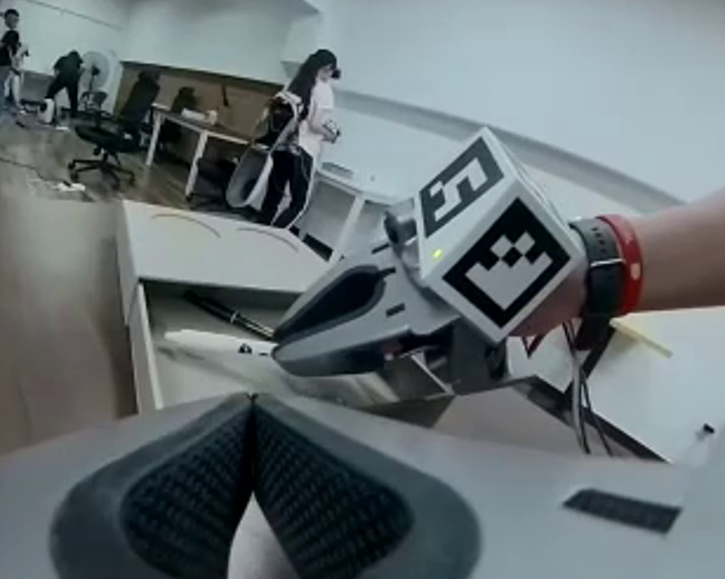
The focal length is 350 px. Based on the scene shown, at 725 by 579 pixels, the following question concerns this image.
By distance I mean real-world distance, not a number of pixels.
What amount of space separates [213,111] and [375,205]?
7.900 feet

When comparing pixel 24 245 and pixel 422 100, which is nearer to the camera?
pixel 24 245

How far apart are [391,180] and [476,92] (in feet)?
3.03

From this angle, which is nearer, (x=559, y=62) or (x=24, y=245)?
(x=24, y=245)

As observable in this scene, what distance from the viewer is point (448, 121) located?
8.457 feet

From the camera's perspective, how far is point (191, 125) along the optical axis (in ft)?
9.96

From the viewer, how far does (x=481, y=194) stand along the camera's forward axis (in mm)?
175

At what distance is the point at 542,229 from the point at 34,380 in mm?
292

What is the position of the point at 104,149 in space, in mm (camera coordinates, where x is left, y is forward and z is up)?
(2111, 2282, 1155)

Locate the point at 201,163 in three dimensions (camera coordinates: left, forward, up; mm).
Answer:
(1436, 2873, 1150)

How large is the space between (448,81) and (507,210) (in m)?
2.77

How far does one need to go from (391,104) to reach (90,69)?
437.4 centimetres

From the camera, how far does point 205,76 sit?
3735 mm

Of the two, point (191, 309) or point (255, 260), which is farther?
point (255, 260)

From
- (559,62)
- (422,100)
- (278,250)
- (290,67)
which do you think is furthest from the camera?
(290,67)

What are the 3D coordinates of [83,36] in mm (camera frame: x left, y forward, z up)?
(3974, 3357, 3817)

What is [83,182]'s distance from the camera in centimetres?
226.5

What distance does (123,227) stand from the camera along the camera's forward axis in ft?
0.97

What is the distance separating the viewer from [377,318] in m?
0.22

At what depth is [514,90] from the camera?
2.25 m

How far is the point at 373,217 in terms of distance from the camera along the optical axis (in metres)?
2.99

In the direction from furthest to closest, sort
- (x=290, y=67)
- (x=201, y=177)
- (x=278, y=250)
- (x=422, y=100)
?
(x=201, y=177) > (x=290, y=67) > (x=422, y=100) > (x=278, y=250)

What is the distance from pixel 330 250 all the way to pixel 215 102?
246.6 centimetres
